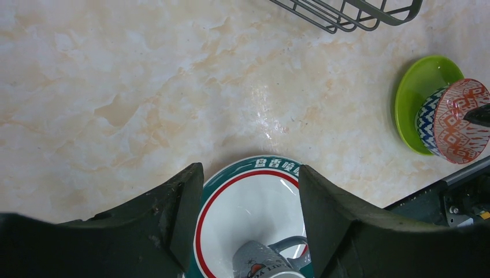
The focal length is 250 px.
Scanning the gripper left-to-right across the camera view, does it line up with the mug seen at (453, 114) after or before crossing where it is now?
After.

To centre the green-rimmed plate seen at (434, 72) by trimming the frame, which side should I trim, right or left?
Left.

